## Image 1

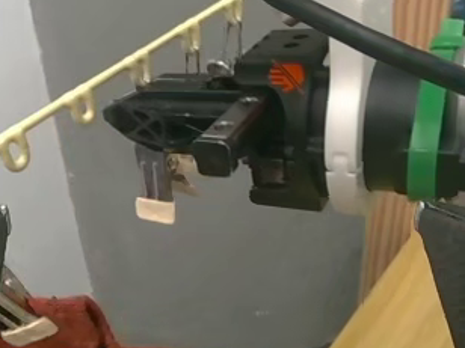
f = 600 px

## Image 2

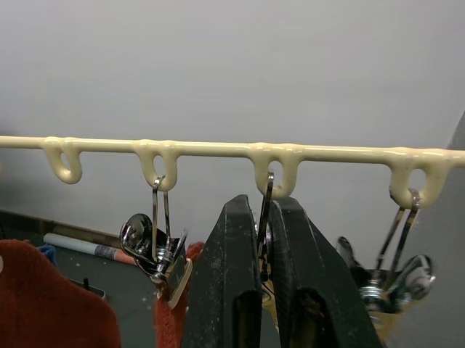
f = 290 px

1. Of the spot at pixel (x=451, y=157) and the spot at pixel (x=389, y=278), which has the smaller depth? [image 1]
The spot at pixel (x=451, y=157).
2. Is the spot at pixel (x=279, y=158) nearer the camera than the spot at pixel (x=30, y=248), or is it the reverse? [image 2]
The spot at pixel (x=279, y=158).
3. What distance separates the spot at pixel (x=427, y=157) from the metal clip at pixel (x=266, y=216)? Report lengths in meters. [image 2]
0.061 meters.
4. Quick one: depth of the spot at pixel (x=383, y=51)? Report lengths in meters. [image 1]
0.153 meters.
